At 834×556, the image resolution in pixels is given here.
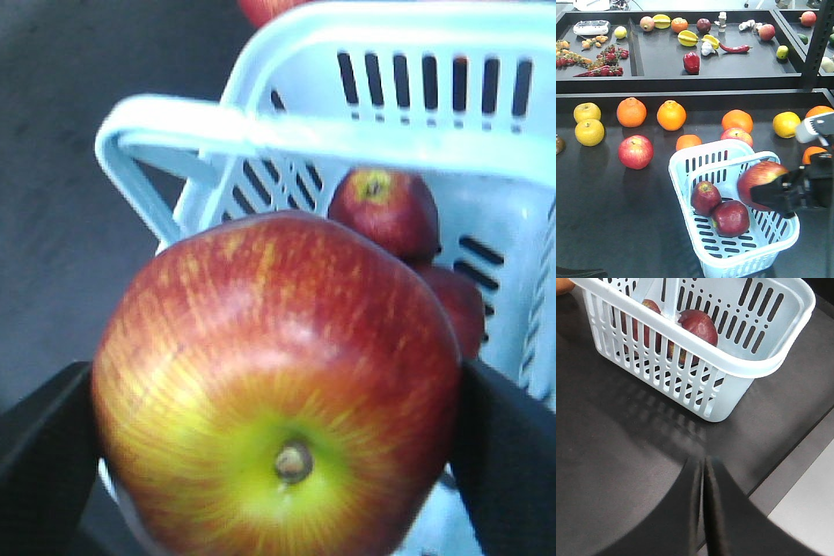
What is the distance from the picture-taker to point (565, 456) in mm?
339

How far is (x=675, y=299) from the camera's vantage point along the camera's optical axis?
26.1 centimetres

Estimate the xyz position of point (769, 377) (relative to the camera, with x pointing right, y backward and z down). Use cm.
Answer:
(12.2, -46.3, -6.5)

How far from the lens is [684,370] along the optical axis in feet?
1.072

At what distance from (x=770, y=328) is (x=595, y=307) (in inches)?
9.25

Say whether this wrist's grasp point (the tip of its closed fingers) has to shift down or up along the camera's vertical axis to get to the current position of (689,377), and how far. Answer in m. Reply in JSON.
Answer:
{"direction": "up", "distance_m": 0.071}

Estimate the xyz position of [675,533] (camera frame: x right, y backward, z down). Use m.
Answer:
(-0.004, -0.067, 0.026)

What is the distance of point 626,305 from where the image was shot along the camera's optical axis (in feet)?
0.914

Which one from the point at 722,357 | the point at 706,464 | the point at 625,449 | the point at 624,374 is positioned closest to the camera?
the point at 706,464

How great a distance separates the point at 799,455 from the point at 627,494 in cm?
19.7

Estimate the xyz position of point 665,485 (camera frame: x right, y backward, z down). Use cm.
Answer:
(-3.4, -34.1, 8.0)

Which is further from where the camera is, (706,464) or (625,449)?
(625,449)

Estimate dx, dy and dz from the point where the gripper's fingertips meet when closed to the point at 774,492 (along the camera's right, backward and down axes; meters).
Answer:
(0.076, -0.168, 0.050)

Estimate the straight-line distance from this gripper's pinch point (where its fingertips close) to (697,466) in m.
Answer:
0.017

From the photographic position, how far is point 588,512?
1.021 ft

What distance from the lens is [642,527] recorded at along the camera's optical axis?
7.0 centimetres

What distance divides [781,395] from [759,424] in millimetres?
72

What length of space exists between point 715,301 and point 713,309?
1.3 centimetres

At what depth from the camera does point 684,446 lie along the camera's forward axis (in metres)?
0.371

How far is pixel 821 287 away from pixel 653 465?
533 mm

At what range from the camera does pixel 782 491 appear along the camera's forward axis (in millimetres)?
292

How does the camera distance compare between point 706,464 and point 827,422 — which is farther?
point 827,422

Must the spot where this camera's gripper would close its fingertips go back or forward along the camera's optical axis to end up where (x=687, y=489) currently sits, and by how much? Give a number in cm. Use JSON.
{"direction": "back", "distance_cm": 3.2}

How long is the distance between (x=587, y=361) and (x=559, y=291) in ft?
0.441

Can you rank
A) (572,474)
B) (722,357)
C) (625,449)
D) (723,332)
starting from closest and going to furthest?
(722,357), (572,474), (625,449), (723,332)

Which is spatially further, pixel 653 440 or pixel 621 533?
pixel 653 440

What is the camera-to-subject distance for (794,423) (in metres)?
0.420
